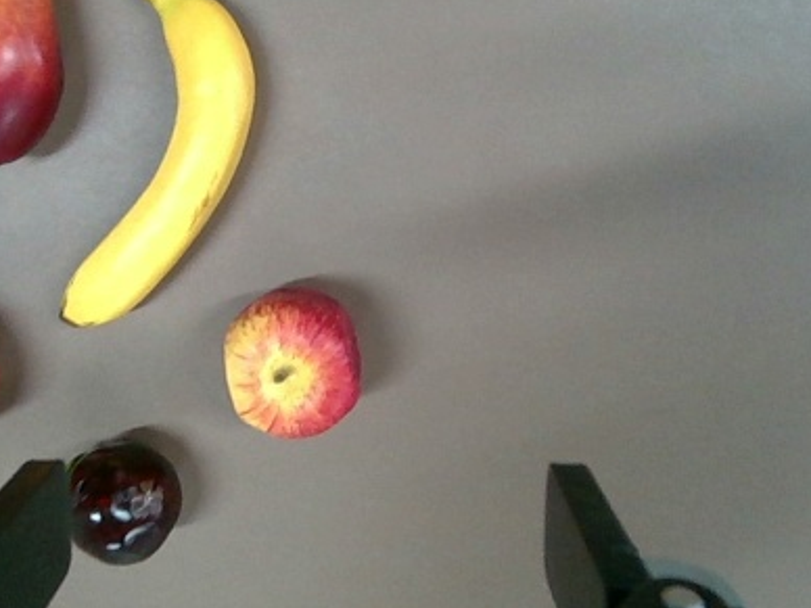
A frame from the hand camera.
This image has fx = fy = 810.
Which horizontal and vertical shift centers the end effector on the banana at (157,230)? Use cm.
left 8.9, up 2.5
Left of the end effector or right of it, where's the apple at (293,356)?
left
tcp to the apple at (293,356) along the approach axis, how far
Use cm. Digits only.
21.5
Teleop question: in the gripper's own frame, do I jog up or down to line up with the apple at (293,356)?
down
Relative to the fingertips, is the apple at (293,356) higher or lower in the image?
higher
